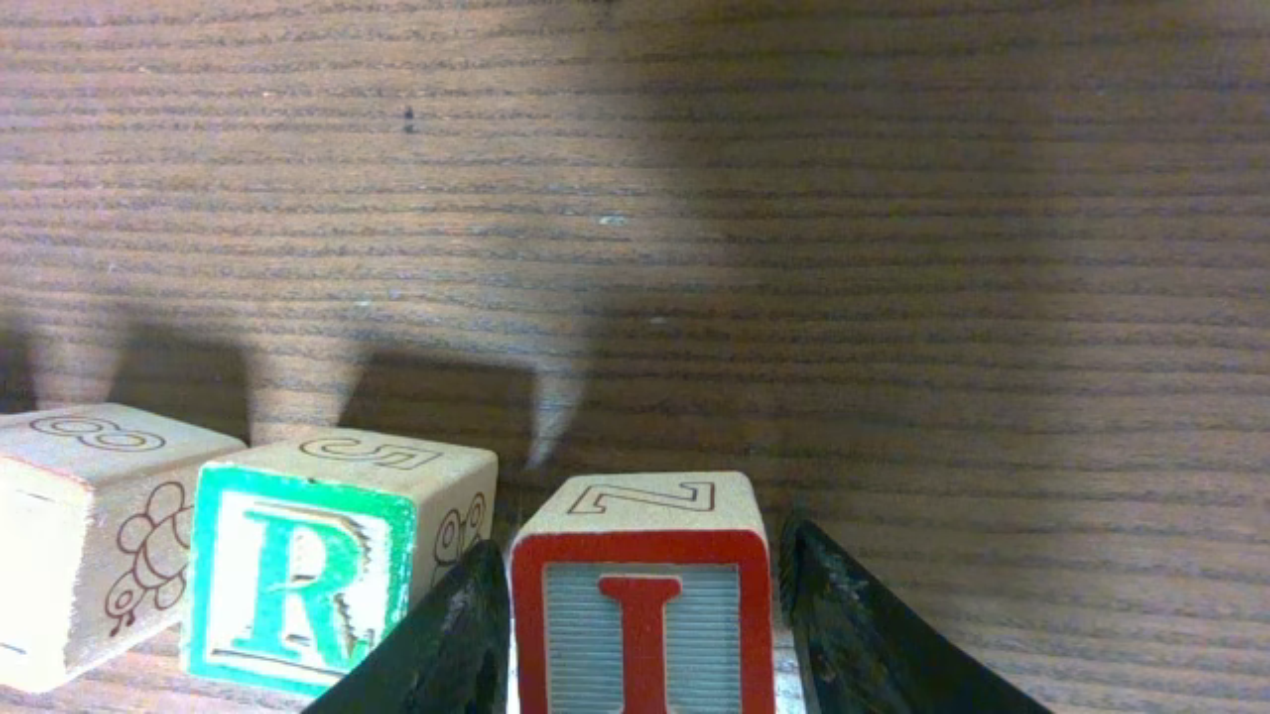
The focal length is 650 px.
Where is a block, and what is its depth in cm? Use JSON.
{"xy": [100, 463], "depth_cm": 8.9}
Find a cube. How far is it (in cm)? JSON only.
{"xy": [342, 514], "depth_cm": 7.9}
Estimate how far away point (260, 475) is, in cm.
8.0
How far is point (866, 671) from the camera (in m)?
0.066
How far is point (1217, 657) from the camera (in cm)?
9.5
